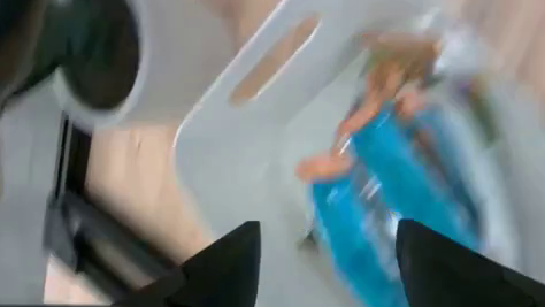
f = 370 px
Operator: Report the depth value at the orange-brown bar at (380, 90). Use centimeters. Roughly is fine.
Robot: 18 cm or so.
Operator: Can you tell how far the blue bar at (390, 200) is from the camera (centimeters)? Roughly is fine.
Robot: I'd estimate 17 cm.
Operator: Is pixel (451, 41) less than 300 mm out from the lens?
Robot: yes
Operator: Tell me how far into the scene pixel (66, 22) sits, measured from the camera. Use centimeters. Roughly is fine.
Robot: Somewhere near 19 cm.
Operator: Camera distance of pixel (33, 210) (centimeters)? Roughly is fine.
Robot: About 223 cm from the camera.
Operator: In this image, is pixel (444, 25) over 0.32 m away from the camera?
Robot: no
